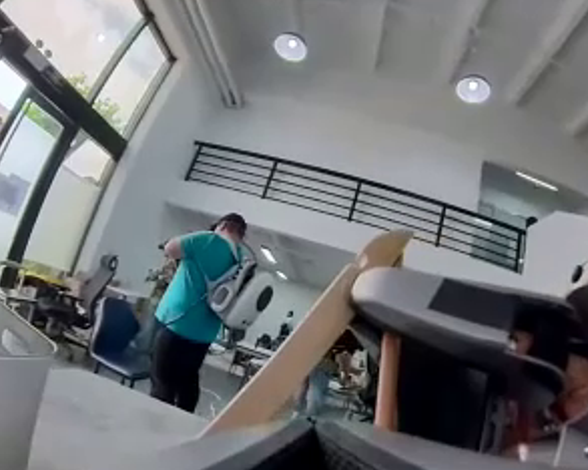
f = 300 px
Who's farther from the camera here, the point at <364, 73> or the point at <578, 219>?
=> The point at <364, 73>.
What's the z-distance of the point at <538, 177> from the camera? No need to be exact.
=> 4.8 m.
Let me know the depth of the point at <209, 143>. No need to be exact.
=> 5.4 m.
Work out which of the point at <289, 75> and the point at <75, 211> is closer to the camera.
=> The point at <75, 211>.
